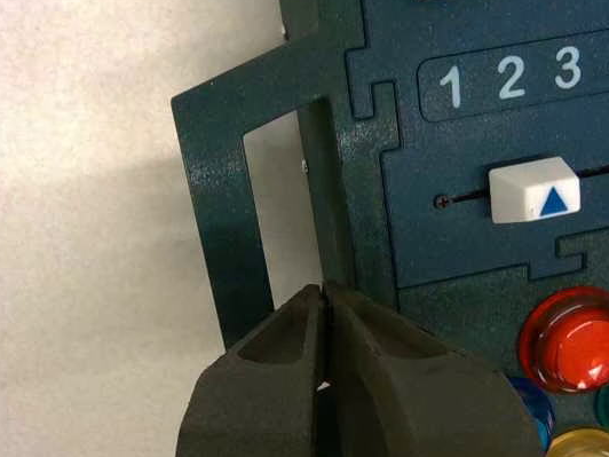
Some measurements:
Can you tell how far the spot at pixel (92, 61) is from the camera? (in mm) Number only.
187

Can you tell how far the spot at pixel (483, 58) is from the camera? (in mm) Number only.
121

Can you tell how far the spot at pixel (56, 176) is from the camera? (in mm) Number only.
197

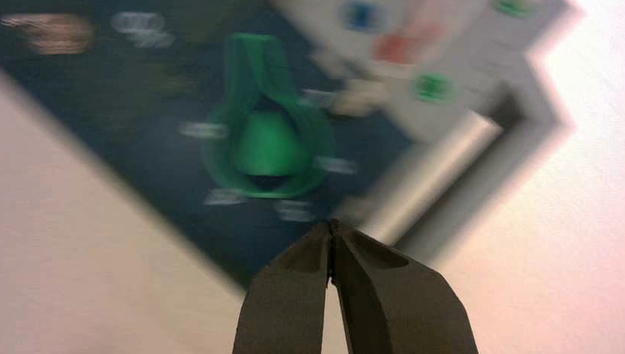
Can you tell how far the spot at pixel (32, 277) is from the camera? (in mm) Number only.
216

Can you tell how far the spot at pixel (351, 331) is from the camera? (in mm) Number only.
107

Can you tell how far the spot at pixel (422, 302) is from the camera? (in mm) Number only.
73

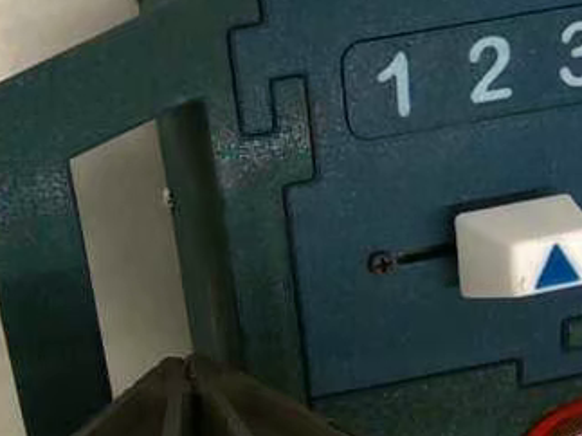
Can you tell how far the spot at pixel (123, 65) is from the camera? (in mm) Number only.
113

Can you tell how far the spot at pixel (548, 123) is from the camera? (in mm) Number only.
127

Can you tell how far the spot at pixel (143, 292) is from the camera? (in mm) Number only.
198

